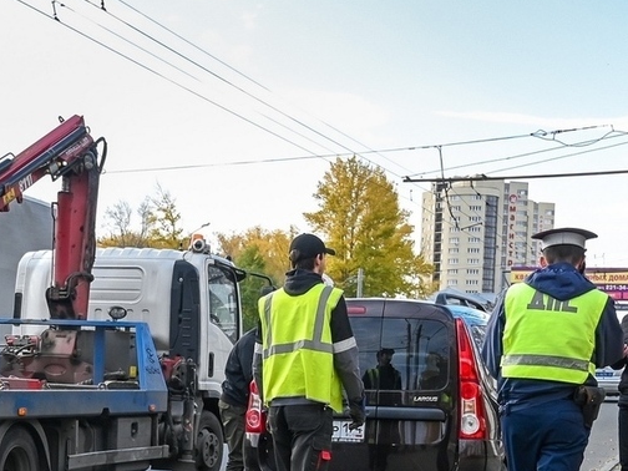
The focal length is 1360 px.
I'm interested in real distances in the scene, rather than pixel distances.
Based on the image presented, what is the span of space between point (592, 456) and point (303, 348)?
12.0 metres

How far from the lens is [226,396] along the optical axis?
9.20 meters

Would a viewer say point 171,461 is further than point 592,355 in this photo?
Yes

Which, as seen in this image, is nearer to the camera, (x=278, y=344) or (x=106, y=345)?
(x=278, y=344)

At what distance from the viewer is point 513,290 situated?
7.11m

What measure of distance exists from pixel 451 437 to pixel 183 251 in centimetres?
561

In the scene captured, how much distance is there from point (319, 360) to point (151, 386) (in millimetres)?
4302

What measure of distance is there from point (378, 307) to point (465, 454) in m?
1.21

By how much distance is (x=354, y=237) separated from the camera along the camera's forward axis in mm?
62090

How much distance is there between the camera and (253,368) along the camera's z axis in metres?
9.37

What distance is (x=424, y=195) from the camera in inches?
2938

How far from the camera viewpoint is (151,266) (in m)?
13.7

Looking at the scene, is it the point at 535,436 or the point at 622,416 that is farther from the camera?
the point at 622,416

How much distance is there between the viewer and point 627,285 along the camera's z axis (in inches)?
2705

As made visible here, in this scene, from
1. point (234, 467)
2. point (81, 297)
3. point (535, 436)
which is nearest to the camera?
point (535, 436)

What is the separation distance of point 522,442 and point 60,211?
7.43m

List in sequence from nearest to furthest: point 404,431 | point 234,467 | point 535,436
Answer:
point 535,436 < point 404,431 < point 234,467

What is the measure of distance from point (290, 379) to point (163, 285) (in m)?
6.15

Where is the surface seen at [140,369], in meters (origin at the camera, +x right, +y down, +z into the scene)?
(-1.49, 1.15, 11.56)

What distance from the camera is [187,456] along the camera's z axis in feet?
41.7

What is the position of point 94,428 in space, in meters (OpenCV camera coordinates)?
(-1.76, 1.54, 10.75)

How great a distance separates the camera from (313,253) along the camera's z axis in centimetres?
777

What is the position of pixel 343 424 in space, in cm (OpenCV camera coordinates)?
(19, 126, 910)
